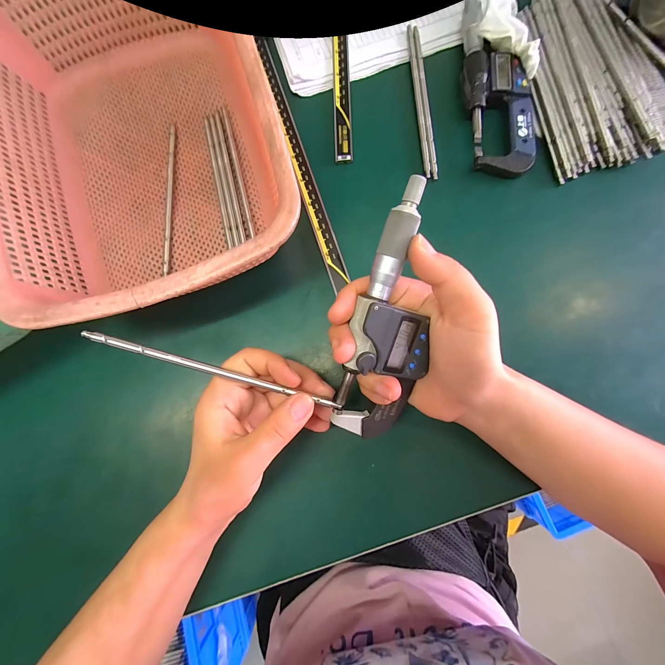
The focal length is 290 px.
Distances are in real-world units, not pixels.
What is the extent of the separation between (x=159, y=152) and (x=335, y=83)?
0.183m

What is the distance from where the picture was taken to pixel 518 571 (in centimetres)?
82.5

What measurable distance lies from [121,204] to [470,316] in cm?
31.7

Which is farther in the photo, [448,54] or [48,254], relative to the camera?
[448,54]

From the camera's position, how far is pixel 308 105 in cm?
27.9

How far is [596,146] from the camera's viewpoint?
0.820ft

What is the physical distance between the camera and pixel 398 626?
0.250 m

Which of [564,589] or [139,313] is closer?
[139,313]

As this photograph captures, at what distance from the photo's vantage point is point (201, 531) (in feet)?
0.566

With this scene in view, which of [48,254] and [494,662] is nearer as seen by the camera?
[494,662]

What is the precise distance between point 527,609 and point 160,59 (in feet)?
4.370

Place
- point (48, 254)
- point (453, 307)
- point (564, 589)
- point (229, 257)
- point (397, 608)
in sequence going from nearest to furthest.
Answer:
point (453, 307) → point (229, 257) → point (48, 254) → point (397, 608) → point (564, 589)

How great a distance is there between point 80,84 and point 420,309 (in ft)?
1.265

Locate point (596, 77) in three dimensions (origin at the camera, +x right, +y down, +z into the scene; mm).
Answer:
(226, -219, 248)

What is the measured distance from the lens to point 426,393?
0.188 metres

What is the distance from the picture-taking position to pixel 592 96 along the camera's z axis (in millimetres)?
246

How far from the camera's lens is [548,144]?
10.07 inches

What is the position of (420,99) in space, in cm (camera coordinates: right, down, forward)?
(8.2, -21.7, 27.0)

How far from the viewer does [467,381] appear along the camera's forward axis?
16.4 cm

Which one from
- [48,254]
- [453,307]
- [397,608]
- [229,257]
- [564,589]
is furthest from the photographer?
[564,589]

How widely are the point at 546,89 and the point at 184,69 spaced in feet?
1.106

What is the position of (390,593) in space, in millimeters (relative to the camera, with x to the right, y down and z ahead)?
(54, 242, 268)

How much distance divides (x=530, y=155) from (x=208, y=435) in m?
0.338
